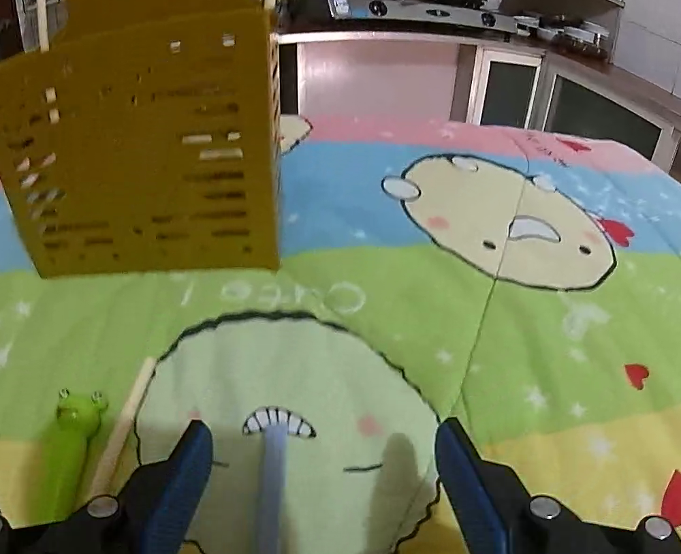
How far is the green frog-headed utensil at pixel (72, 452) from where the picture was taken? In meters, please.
about 0.119 meters
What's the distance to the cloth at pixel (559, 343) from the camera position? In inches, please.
about 6.8 inches
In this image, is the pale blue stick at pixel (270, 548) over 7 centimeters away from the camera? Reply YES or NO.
YES
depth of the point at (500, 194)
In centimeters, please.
about 26.7 centimeters
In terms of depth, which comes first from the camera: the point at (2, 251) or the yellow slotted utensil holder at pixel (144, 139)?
the yellow slotted utensil holder at pixel (144, 139)
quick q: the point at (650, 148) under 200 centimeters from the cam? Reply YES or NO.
YES
